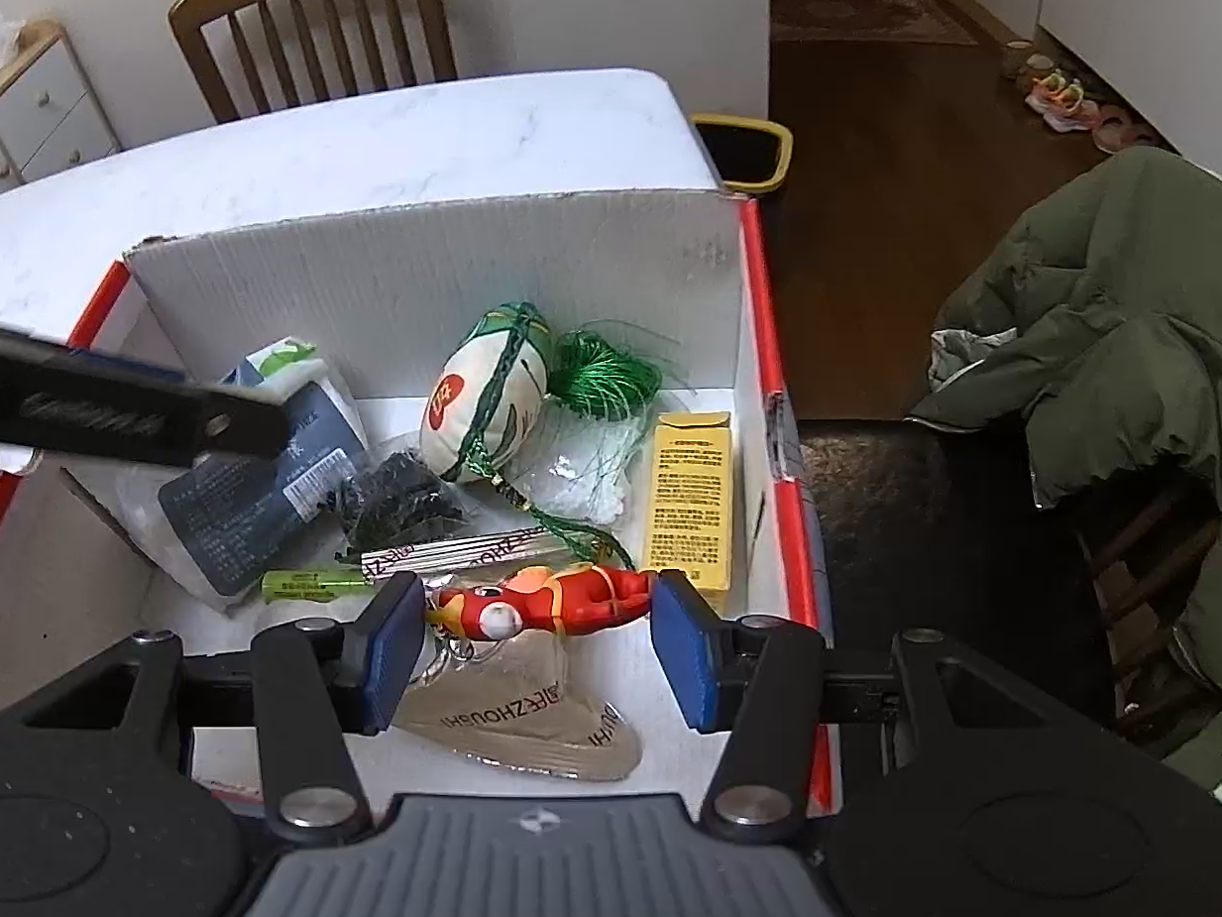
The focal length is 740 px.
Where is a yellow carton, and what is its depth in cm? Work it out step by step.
Pixel: (690, 459)
Opposite edges: (648, 509), (732, 511)
Size in pixels = sqrt((732 - 648)^2 + (511 - 509)^2) = 84 px
Physical size ≈ 3.0 cm
Depth = focal length * physical size / size in pixels = 740 * 3.0 / 84 = 26.4 cm
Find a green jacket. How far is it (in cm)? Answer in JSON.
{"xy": [1164, 320], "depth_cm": 38.8}
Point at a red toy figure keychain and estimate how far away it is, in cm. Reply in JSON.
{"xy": [585, 598], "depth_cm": 13.2}
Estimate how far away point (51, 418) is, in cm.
12.8
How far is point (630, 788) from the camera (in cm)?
23.2
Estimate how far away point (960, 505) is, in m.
0.592
